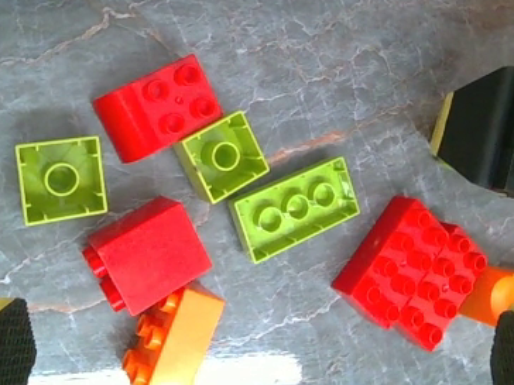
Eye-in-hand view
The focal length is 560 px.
Which way and how far, on each of its three axes, should the hand travel to reach the orange brick @ column 175, row 330? Reply in plain English. 3.5 cm to the left, 10.4 cm down and 9.7 cm forward in the hand's frame.
Can you confirm the red lego @ column 170, row 105 lies to the right of the end effector? Return a boolean. False
Tell me the along-axis distance from the gripper's tips to the red lego @ column 170, row 105. Tell me briefly. That'd be 15.2 cm.
